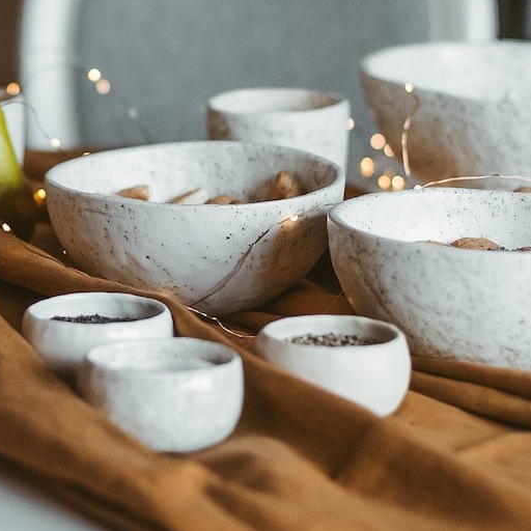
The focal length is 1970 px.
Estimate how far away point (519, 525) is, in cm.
91.6
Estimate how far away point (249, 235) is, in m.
1.12
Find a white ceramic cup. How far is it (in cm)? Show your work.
Pixel: (166, 390)
Edges: (78, 374), (243, 400)
Span in pixels = sqrt((243 - 78)^2 + (400 - 374)^2) = 167 px
Physical span ≈ 8.2 cm
Depth = focal length * physical span / span in pixels = 1970 * 8.2 / 167 = 96.7 cm
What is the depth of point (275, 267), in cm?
113.4
